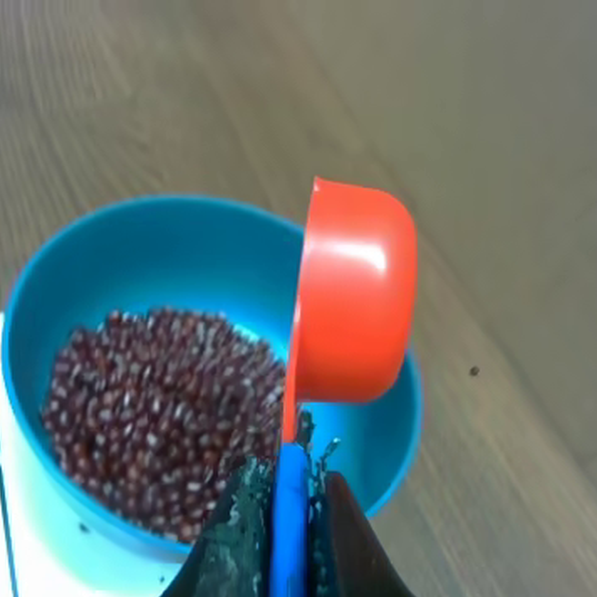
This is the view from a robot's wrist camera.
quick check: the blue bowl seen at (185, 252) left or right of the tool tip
left

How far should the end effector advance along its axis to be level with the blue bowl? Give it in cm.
19.4 cm

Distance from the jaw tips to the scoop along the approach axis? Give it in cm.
5.2 cm

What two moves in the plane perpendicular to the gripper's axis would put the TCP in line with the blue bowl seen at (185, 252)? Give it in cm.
6.4 cm to the left and 2.4 cm down

